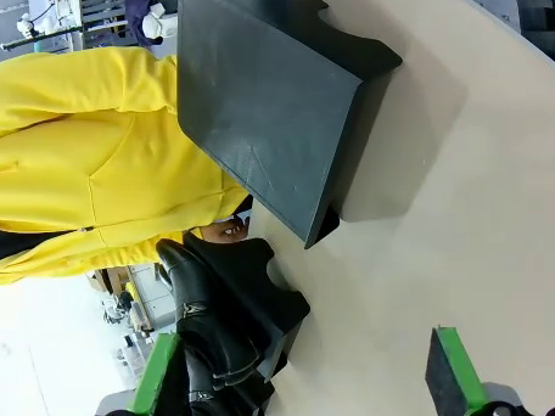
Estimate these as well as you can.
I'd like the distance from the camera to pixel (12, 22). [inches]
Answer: 163.4 inches
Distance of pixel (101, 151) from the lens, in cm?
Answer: 67.5 centimeters
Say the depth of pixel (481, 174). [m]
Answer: 0.318 meters
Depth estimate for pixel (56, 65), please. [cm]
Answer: 59.1 centimeters
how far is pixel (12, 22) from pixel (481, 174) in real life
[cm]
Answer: 544.7 centimeters
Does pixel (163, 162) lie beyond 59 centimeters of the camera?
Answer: yes
